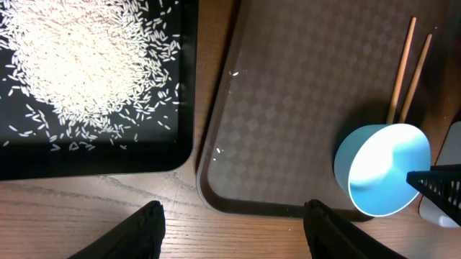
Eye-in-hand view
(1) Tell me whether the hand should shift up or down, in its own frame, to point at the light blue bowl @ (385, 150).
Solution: down
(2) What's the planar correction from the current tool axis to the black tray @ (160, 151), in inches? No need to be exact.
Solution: left by 3 inches and down by 2 inches
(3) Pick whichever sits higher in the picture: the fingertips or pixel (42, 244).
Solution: the fingertips
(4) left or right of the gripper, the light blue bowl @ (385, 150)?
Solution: right
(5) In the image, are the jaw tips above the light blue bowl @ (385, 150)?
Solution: no
